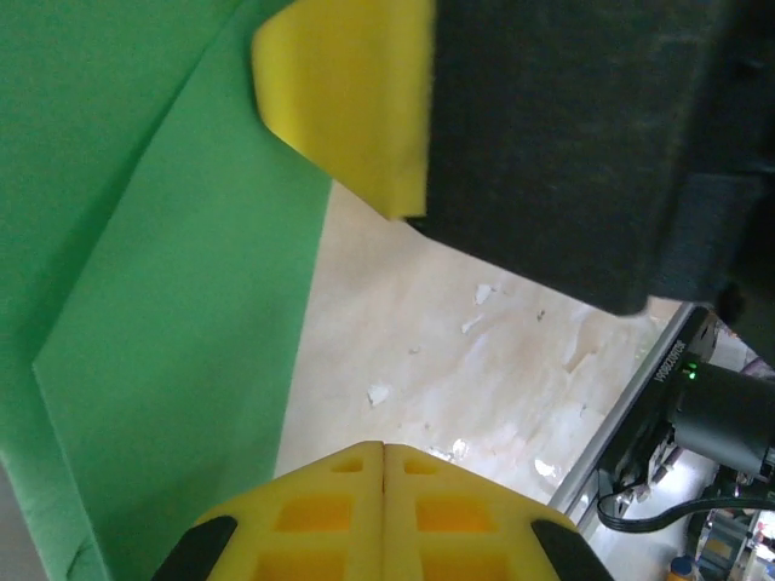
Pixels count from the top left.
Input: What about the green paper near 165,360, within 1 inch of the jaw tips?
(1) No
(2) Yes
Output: (1)
